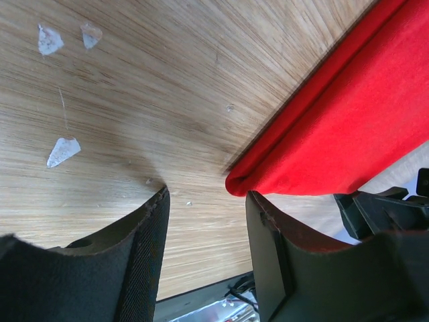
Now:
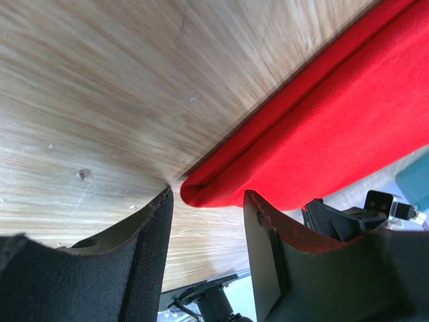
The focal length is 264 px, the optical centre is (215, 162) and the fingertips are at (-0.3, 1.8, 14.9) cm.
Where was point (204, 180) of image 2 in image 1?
[245, 173]
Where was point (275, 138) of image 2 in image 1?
[302, 129]
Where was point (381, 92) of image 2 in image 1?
[403, 71]
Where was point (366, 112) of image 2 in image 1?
[391, 91]
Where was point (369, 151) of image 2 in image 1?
[405, 126]
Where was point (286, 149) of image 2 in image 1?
[315, 137]
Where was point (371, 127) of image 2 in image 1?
[401, 104]
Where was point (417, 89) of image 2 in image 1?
out of view
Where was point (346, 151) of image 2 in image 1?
[379, 130]
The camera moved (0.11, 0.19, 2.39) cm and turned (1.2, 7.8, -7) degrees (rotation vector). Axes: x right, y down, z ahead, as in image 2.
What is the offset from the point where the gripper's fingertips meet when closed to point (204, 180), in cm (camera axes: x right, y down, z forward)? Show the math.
Match in image 1: (245, 173)
Lens distortion: small
Corrected for the turn = (245, 173) rotated by (-1.2, -7.8, 7) degrees = (207, 180)
Shift in x = 207 − 204 = 3 px, too small to triangulate
Depth ≈ 14.8 cm
Right of the camera = (x − centre x) × depth ÷ focal length = (204 − 215) × 14.8 ÷ 264 = -0.6 cm
Down from the camera = (y − centre y) × depth ÷ focal length = (180 − 162) × 14.8 ÷ 264 = 1.0 cm
From the fingertips = (right, down, depth) − fingertips = (-0.6, 1.0, 14.8) − (-0.3, 1.8, 14.9) = (-0.3, -0.8, -0.1) cm
If I closed now, would that point be between the fingertips? maybe
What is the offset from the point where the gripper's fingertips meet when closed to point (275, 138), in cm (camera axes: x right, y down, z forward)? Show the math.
Match in image 1: (302, 129)
Lens distortion: small
Corrected for the turn = (302, 129) rotated by (-1.2, -7.8, 7) degrees = (266, 144)
Shift in x = 266 − 275 = -9 px, too small to triangulate
Depth ≈ 13.5 cm
Right of the camera = (x − centre x) × depth ÷ focal length = (275 − 215) × 13.5 ÷ 264 = 3.1 cm
Down from the camera = (y − centre y) × depth ÷ focal length = (138 − 162) × 13.5 ÷ 264 = -1.2 cm
From the fingertips = (right, down, depth) − fingertips = (3.1, -1.2, 13.5) − (-0.3, 1.8, 14.9) = (3.4, -3.0, -1.4) cm
If I closed now, would that point be between the fingertips? no
